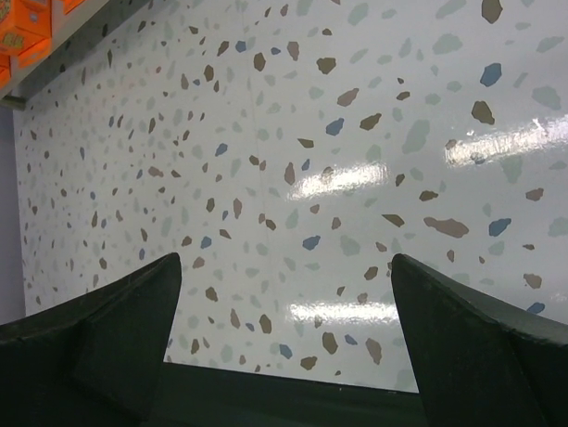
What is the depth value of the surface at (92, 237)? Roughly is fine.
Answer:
Approximately 541mm
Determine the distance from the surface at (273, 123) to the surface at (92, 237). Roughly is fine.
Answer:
Approximately 356mm
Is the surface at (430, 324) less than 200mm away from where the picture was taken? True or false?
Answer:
True
